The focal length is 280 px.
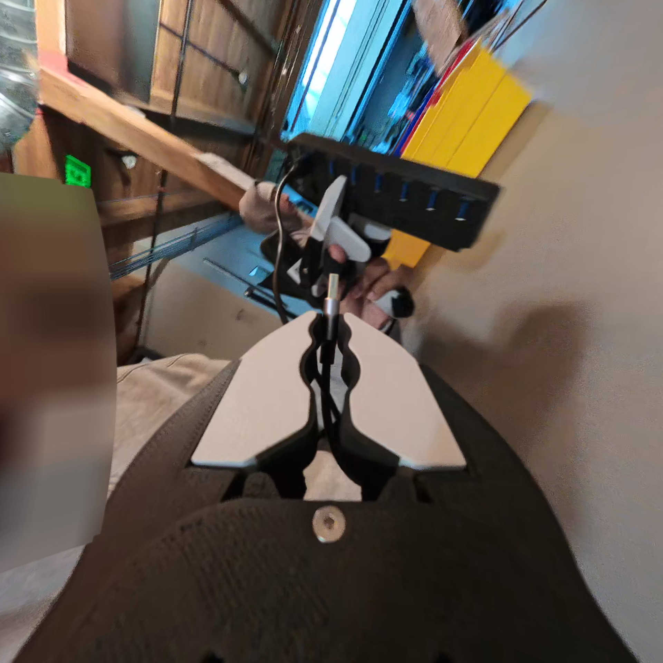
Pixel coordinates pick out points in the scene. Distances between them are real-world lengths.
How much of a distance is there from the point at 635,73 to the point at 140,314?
5208mm

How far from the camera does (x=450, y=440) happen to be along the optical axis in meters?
0.07

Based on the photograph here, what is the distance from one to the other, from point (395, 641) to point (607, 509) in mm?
133

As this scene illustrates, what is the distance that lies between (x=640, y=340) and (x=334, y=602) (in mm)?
176

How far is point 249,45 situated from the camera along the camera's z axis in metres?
4.28

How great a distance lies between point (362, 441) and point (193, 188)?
574.7cm

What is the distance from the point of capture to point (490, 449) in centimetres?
6.9

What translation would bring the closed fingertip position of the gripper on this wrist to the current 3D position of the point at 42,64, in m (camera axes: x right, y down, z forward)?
(-1.721, -1.583, 1.512)

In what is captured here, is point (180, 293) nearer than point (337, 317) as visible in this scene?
No

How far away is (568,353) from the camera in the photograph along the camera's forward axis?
16.2 centimetres

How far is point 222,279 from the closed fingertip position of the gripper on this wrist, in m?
4.62

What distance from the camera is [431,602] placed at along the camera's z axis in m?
0.04

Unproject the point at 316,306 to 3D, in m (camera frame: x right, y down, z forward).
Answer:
(-0.019, -0.032, 0.360)

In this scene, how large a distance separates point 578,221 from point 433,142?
0.27 m

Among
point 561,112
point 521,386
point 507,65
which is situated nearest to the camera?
point 521,386

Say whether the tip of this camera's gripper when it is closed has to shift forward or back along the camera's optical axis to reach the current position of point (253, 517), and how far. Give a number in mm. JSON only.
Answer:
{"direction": "back", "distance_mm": 95}

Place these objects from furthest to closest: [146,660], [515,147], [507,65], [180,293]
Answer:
[180,293]
[507,65]
[515,147]
[146,660]

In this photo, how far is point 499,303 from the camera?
0.24 meters

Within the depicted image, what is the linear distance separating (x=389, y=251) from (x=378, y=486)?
44.7 cm

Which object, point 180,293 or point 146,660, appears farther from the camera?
point 180,293

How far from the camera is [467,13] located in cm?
304.6

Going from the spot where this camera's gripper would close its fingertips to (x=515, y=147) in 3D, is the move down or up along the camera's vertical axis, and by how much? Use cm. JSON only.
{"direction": "up", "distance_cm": 22.9}

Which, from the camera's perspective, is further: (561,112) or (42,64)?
(42,64)

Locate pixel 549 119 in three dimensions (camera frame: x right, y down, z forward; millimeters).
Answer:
(245, -238, 313)

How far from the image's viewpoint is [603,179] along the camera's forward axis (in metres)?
0.20

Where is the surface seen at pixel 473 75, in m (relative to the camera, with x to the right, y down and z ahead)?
(0.183, -0.330, 0.359)

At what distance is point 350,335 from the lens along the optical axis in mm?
112
